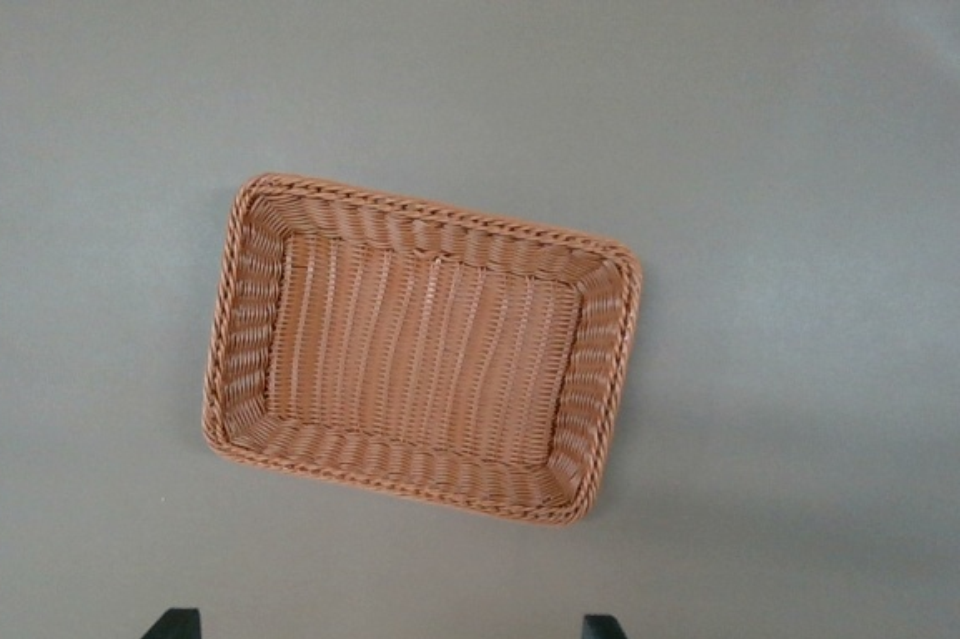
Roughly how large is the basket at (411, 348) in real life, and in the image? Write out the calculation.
Actual size ≈ 34.4 cm
Edges: (216, 308), (619, 391)
Size in pixels = √((619 - 216)² + (391 - 308)²) = 411 px
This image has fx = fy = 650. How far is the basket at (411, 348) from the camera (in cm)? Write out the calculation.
Depth = focal length · actual size / size in pixels = 650 · 34.4 / 411 = 54.4 cm
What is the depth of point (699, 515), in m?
0.61
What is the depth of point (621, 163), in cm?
57.4
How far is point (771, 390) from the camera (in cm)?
59.2
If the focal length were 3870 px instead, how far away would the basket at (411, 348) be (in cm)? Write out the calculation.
Depth = focal length · actual size / size in pixels = 3870 · 34.4 / 411 = 323.9 cm
